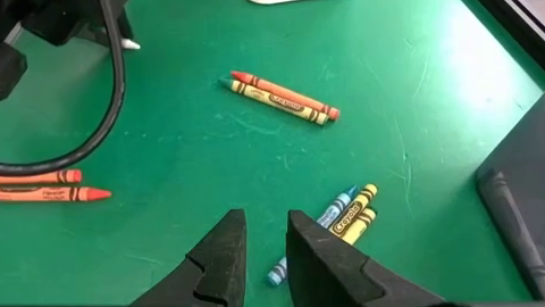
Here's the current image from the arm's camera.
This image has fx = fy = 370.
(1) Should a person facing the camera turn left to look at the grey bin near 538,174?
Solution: Yes
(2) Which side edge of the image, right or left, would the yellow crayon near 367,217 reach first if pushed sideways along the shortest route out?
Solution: Right
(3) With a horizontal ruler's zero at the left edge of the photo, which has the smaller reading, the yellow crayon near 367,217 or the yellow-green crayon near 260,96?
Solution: The yellow-green crayon
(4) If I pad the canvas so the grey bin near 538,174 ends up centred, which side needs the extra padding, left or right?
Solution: Right
